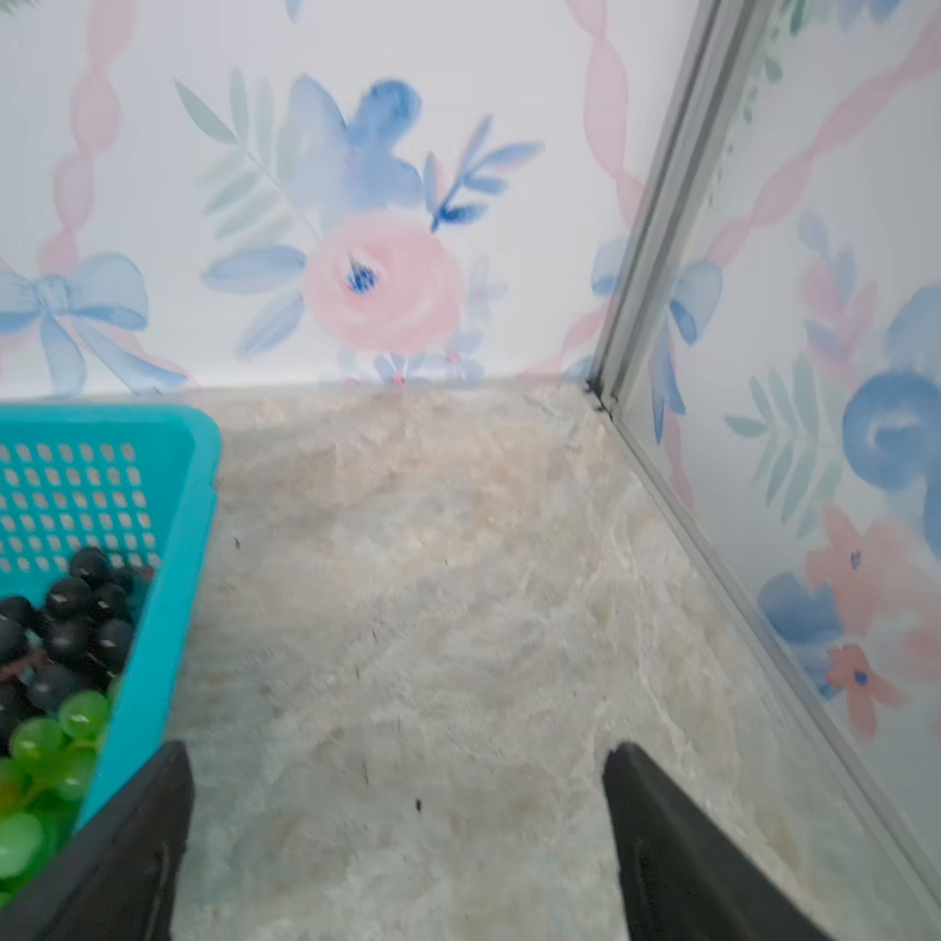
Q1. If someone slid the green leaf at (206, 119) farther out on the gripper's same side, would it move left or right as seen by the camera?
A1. Left

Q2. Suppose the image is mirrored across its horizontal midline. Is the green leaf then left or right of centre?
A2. Left

